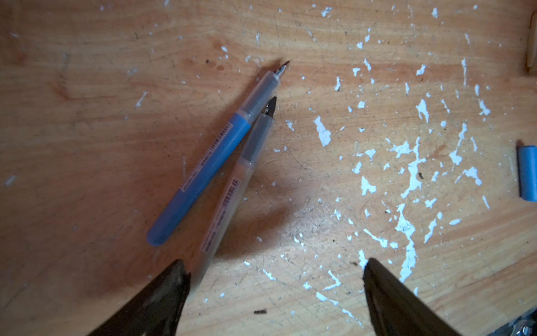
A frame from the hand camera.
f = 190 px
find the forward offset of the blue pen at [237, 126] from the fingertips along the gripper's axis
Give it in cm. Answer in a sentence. Along the gripper's pointing direction, the blue pen at [237, 126] lies ahead of the fingertips by 4.1 centimetres.
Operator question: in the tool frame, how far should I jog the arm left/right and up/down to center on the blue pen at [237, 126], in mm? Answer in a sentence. The in-plane displacement from the gripper axis to the blue pen at [237, 126] amounts to 18 millimetres to the left and 57 millimetres up.
